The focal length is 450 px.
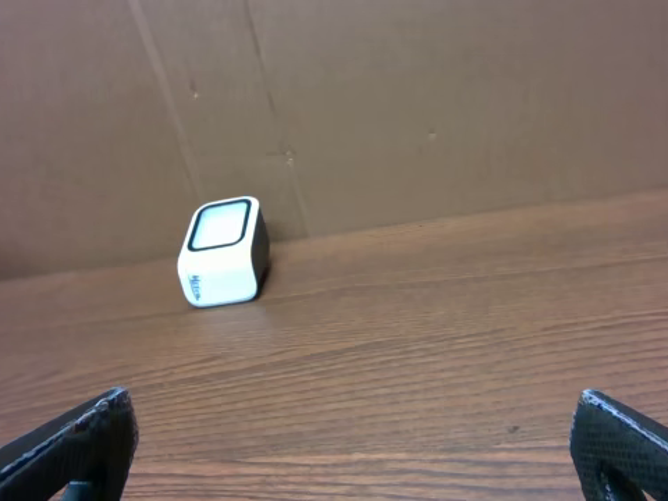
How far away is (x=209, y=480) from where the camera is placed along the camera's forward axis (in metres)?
0.313

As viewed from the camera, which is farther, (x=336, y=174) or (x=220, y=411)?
(x=336, y=174)

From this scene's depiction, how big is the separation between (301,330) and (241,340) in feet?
0.205

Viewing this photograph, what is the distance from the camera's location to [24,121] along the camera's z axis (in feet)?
2.146

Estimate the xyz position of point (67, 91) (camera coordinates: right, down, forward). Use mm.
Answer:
(-362, -217, 623)

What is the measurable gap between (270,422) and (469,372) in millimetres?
159

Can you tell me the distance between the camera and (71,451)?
76mm

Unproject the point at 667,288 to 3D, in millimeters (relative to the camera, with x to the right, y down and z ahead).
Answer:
(292, 34, 381)

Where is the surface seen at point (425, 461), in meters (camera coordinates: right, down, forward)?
(0.059, 0.135, 0.287)

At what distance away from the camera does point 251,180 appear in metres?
0.639

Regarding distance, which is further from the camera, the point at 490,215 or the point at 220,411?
the point at 490,215

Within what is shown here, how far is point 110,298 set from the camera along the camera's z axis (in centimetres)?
62.3

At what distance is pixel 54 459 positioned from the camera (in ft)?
0.236

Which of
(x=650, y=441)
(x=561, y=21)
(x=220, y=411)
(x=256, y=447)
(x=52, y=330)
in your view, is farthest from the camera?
(x=52, y=330)

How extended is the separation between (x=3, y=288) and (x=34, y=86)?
0.333 meters

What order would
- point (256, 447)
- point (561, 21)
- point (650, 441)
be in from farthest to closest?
point (561, 21)
point (256, 447)
point (650, 441)

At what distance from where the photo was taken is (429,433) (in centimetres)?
30.6

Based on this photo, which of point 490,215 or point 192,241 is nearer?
point 192,241

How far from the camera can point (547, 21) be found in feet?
1.627

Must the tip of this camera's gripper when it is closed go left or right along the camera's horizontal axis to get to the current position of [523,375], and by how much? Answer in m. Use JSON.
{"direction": "right", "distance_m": 0.139}

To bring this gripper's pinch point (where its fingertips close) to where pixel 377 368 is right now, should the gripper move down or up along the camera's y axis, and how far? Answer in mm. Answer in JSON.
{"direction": "down", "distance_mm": 64}

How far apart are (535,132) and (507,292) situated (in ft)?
0.778

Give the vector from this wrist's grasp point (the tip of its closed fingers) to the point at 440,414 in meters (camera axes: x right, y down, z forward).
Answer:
(0.073, 0.082, 0.224)

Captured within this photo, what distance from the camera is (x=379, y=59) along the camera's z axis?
54.2 centimetres

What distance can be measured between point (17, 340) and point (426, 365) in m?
0.509

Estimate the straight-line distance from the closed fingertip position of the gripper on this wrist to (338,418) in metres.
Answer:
0.258

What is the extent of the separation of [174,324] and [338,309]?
7.57 inches
